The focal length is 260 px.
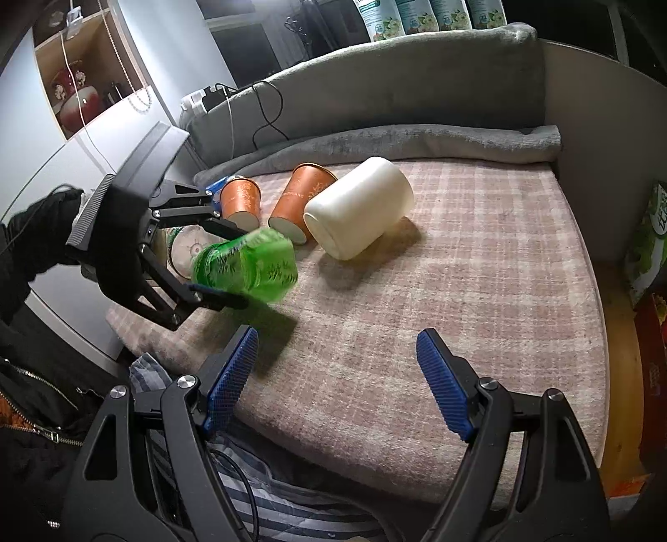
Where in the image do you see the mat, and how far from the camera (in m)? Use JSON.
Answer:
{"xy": [459, 292], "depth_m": 0.192}

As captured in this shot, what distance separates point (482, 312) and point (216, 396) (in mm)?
184

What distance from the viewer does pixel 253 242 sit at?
0.193 m

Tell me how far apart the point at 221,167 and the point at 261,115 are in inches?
7.36

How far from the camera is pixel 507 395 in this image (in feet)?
0.203

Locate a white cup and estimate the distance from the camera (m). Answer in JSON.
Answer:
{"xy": [359, 209], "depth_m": 0.224}

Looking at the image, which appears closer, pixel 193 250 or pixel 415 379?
pixel 415 379

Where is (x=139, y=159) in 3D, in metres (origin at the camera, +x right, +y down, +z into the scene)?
(-0.112, -0.060, 0.107)

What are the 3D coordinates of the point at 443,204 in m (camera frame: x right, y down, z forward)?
(0.125, -0.069, 0.275)

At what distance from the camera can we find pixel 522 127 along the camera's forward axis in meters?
0.277

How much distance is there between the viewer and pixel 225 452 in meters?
0.187

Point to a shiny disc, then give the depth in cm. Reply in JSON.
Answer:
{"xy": [188, 250], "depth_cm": 29.1}

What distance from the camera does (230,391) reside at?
0.076 metres

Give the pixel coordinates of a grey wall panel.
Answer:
[596, 167]

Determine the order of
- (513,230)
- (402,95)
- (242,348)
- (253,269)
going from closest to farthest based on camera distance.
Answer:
(242,348) < (253,269) < (513,230) < (402,95)

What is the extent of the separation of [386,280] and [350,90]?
335mm

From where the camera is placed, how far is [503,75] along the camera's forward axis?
23.2cm

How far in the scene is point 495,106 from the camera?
0.908 feet

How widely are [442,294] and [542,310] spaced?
8.8 centimetres

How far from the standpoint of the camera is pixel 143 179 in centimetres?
10.6

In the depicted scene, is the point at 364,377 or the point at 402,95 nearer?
the point at 364,377
